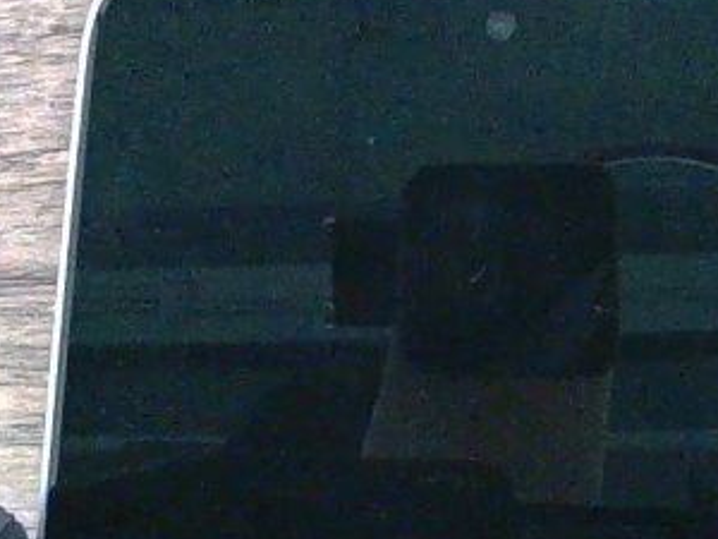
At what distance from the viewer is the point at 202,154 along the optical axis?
0.321 feet

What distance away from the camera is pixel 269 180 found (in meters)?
0.10

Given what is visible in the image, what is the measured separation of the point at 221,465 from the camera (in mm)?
96

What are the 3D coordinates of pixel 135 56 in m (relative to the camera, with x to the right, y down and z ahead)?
(-0.024, -0.023, 0.100)

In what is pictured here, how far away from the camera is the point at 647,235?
0.09 metres

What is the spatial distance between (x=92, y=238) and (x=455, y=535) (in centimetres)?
4.8

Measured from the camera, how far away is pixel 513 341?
9.5 cm

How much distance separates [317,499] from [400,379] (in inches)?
0.58

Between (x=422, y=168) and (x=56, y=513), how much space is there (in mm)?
52

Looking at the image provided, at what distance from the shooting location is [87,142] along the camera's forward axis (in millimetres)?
99

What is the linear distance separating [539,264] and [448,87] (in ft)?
0.07

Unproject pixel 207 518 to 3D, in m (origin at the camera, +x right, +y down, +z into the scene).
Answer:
(-0.015, 0.025, 0.096)

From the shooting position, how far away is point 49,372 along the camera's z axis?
4.15 inches

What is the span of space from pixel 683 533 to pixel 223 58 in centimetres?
6.7

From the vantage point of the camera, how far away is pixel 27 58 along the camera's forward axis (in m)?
0.11

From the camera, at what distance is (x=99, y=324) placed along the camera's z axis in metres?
0.10

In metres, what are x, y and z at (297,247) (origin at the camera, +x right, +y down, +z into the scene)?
(-0.006, -0.002, 0.096)

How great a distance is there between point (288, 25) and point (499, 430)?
0.05m
